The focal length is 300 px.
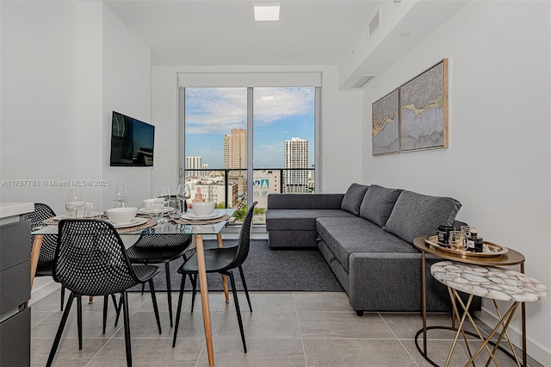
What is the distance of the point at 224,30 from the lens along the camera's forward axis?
377 cm

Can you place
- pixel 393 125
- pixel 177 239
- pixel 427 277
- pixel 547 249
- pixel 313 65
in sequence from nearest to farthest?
1. pixel 547 249
2. pixel 427 277
3. pixel 177 239
4. pixel 393 125
5. pixel 313 65

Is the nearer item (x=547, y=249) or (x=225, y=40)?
(x=547, y=249)

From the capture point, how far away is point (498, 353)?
1833mm

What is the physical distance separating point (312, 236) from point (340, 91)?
2624 mm

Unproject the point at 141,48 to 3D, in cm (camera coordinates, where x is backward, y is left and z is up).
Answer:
(-409, 184, 185)

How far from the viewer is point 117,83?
11.4ft

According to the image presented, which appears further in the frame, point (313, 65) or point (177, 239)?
point (313, 65)

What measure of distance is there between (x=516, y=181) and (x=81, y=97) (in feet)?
12.8

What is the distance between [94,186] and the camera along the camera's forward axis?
315cm

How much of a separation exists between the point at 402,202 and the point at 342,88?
2.71m

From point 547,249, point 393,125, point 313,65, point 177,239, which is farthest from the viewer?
point 313,65

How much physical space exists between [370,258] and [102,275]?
175 cm

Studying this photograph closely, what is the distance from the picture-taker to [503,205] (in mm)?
2031

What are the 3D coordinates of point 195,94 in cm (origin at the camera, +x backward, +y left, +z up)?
(-531, 143, 159)

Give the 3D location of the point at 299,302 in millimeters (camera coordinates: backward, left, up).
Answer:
(-2525, -201, -1010)

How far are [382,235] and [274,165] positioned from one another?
292 centimetres

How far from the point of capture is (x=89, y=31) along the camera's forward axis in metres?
3.14

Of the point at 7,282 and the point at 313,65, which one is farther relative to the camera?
the point at 313,65

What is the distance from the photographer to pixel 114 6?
3207mm

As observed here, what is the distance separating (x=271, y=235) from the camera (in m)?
4.15

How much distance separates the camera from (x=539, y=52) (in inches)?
68.8

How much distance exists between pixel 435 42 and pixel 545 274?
2191 millimetres
